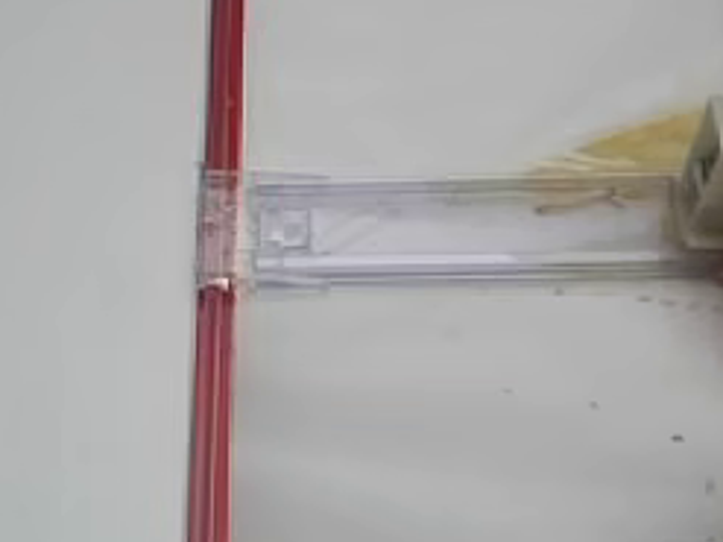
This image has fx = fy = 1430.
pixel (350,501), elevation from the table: 0.0 cm
